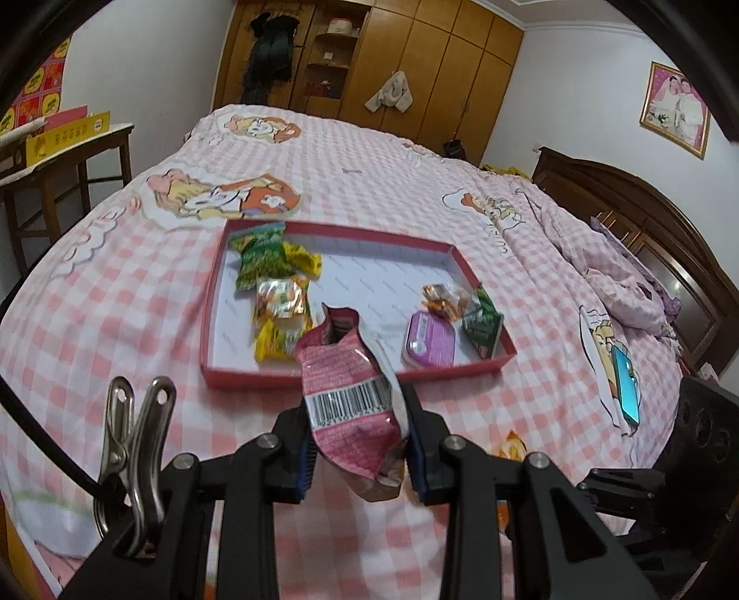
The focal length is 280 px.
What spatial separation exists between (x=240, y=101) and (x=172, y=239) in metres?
3.231

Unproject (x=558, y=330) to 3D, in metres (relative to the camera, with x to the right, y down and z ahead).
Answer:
(0.308, 0.023, 0.353)

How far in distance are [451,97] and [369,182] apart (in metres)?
2.546

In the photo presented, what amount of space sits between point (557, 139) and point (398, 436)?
8.606 ft

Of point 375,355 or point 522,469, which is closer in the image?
point 522,469

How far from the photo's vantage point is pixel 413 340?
24.1 cm

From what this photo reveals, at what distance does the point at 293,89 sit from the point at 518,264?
3.129 m

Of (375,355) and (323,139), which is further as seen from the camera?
(323,139)

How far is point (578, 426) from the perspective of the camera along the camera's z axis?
23.6cm

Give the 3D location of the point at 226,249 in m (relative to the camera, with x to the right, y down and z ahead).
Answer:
(-0.133, -0.067, 0.259)

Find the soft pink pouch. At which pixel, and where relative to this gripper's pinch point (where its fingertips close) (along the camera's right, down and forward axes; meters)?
(351, 397), offset (-0.002, -0.009, -0.043)

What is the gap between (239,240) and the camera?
0.251m

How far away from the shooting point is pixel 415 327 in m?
0.251

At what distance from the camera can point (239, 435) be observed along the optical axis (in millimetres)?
165

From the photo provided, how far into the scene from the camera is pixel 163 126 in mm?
1484

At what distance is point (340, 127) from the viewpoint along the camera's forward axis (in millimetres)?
956

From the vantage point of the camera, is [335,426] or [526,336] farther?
[526,336]

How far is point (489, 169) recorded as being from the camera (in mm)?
1974
